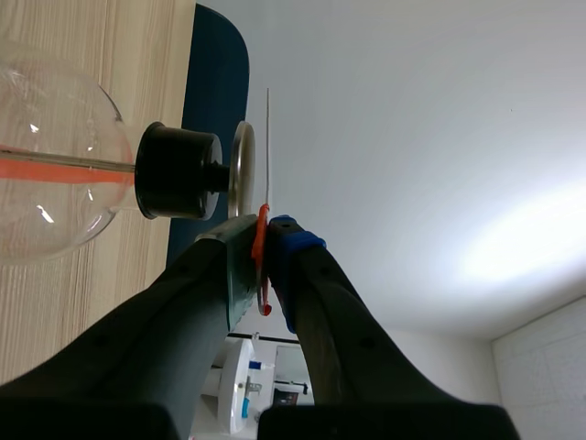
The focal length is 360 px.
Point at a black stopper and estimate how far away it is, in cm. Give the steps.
Location: (181, 174)
Edge pixels: (135, 170), (229, 171)
Size in pixels = sqrt((229 - 135)^2 + (171 - 170)^2) = 94 px
Physical size: about 3.4 cm
Depth = focal length * physical size / size in pixels = 360 * 3.4 / 94 = 13.0 cm
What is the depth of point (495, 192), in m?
1.286
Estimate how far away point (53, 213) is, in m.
0.128
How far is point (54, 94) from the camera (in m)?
0.130
